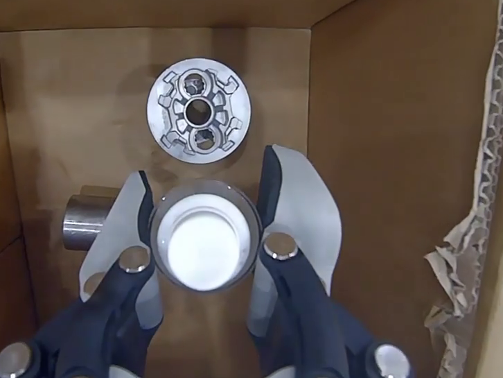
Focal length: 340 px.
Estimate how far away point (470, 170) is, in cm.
11.4
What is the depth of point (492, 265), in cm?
11.1
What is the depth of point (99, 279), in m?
0.088
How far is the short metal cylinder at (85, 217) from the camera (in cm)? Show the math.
Physical size ≈ 3.8 cm
Edges: (74, 250), (93, 194)
Size in pixels = √((93 − 74)² + (250 − 194)²) = 59 px
Depth = focal length × physical size ÷ size in pixels = 340 × 3.8 ÷ 59 = 21.9 cm
